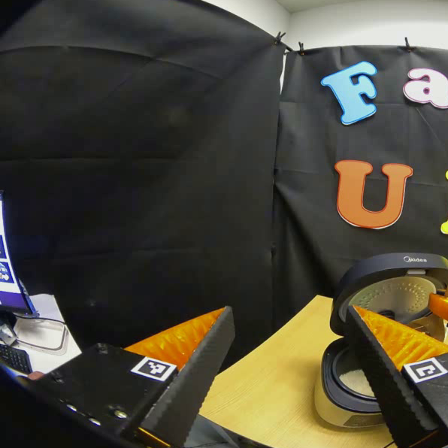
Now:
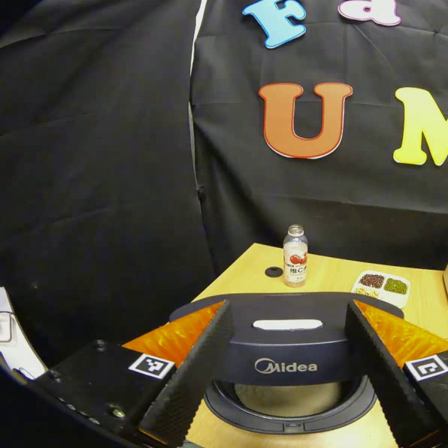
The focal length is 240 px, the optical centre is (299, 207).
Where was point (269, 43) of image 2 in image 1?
[344, 119]
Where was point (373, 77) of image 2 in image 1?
[429, 160]
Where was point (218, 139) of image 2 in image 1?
[295, 204]
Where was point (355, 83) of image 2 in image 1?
[414, 164]
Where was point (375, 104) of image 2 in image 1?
[429, 184]
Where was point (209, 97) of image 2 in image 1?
[290, 164]
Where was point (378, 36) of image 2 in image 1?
[435, 119]
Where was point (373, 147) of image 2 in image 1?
[425, 221]
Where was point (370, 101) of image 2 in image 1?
[425, 181]
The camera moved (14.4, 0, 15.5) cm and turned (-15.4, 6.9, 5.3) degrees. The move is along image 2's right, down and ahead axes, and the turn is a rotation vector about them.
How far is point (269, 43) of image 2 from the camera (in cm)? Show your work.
In image 1: (344, 119)
Lens distortion: too large to triangulate
Depth: about 67.6 cm
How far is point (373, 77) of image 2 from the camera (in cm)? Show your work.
In image 1: (429, 160)
Lens distortion: too large to triangulate
Depth: about 63.9 cm
